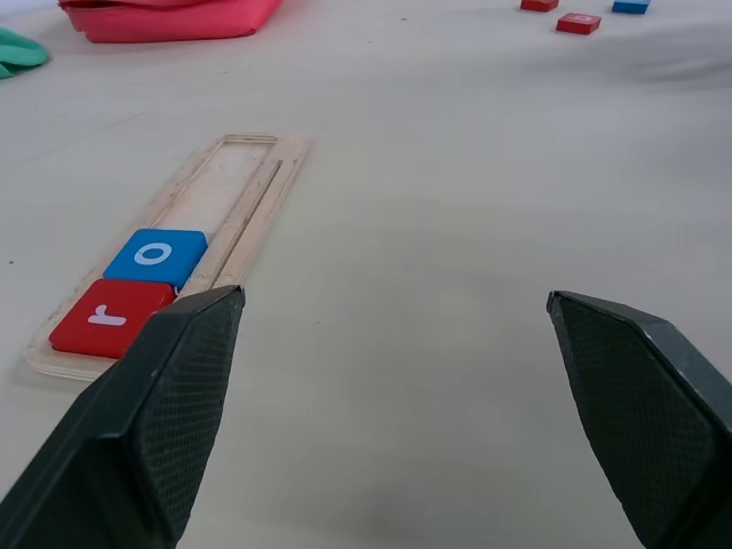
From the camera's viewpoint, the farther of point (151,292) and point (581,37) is point (581,37).
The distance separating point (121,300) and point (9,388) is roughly 4.6 cm.
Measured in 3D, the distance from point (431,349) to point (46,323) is 15.1 cm.
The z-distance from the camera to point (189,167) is 26.0 cm.
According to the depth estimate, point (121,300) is 17.2 cm from the camera.
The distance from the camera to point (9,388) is 15.4 cm.
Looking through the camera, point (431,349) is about 15.0 cm away.
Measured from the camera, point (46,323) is 17.5 cm away.
